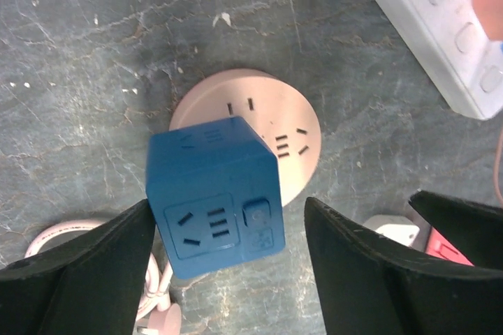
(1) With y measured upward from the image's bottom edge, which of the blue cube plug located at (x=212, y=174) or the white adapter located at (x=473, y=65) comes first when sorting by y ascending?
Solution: The blue cube plug
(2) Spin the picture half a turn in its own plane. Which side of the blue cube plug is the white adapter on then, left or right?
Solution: Left
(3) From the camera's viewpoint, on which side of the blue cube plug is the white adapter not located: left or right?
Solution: Left
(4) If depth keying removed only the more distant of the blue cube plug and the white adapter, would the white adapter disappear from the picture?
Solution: Yes
